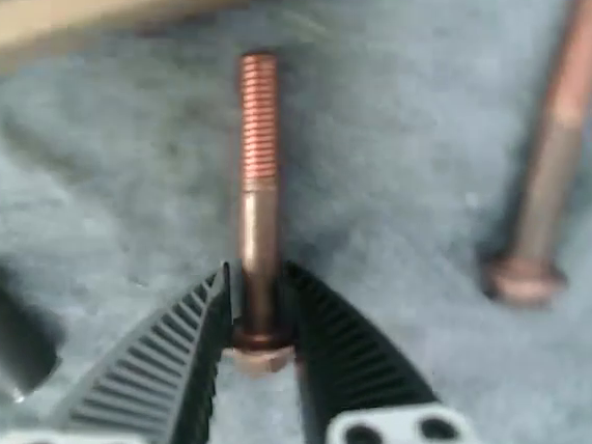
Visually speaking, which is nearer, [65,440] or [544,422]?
[65,440]

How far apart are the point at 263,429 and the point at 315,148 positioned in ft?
0.287

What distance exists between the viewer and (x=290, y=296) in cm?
11.5

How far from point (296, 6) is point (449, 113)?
0.046 meters

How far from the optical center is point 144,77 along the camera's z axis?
0.364 ft

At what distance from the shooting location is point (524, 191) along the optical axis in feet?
0.410

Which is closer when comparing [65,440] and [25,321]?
[65,440]

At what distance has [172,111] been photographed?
0.373 feet

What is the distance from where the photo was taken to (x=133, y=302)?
0.426 feet

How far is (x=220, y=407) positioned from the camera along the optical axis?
0.142 meters

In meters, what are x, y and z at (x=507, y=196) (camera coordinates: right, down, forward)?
(0.056, -0.007, 0.126)

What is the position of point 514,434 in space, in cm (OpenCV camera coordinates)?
(6.8, 6.6, 14.7)

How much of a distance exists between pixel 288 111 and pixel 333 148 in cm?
1.5

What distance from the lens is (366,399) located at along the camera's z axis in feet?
0.280

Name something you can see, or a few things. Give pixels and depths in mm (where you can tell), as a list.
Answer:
- cardboard box (108, 8)
- grey tabletop (397, 110): 119 mm
- copper bolt (251, 172): 114 mm

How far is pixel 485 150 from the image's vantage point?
122 mm

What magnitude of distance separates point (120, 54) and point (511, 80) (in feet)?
0.309
